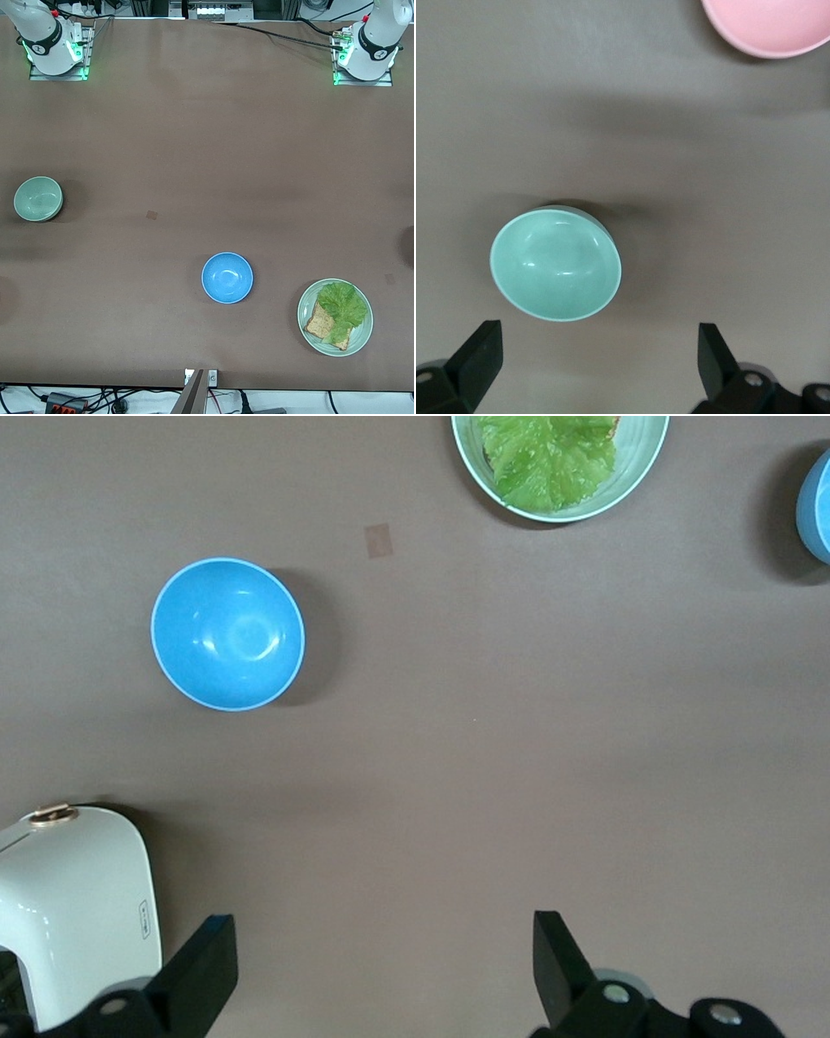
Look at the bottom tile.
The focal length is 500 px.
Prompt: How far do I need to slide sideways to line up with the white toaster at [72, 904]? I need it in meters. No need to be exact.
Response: left 0.28 meters

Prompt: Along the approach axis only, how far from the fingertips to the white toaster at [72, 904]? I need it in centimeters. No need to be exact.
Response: 24 centimeters

